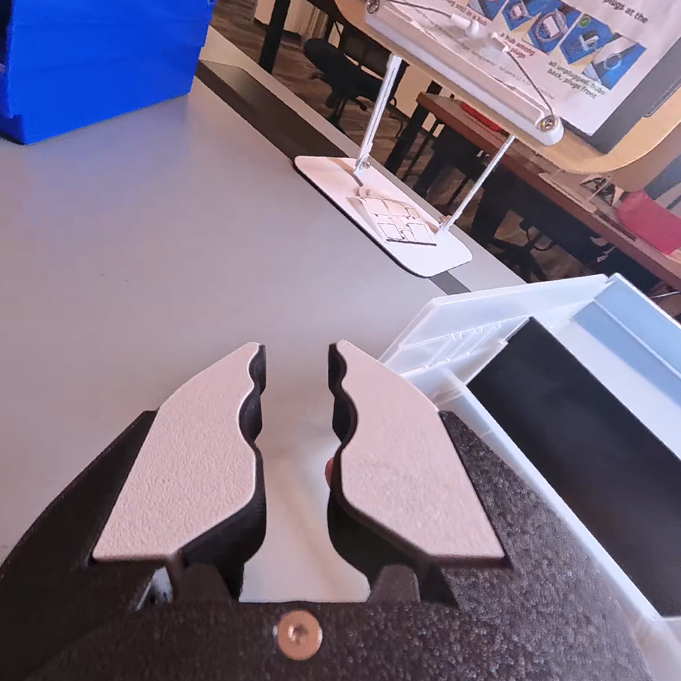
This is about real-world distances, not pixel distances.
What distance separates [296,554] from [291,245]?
0.26 metres

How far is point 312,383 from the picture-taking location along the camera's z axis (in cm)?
24.9

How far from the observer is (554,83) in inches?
13.91

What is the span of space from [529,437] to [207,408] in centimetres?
26.7

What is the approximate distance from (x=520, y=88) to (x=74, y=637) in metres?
0.44

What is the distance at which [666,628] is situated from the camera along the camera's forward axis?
23.6 cm

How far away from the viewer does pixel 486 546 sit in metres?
0.07

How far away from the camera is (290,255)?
33.9 cm

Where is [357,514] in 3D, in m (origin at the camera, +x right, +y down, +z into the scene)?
(0.003, 0.032, 0.068)

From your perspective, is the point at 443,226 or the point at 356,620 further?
the point at 443,226

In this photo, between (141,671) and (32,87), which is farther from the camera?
(32,87)

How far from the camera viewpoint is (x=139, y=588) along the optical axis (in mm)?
52

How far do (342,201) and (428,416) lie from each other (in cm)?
40.4

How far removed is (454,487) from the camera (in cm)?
7.6

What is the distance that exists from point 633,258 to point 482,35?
1.31m

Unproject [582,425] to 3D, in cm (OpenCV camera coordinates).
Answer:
(15.6, 5.8, 26.2)

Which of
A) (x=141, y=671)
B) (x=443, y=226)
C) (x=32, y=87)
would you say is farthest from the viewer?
(x=443, y=226)

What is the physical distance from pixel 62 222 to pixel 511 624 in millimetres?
305

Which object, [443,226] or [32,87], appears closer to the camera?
[32,87]

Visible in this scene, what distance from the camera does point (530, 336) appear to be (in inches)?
10.87

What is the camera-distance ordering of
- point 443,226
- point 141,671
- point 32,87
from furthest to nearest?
point 443,226, point 32,87, point 141,671

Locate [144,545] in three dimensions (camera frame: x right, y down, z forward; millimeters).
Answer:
(-34, 35, 58)

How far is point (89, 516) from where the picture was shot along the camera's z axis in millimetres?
62
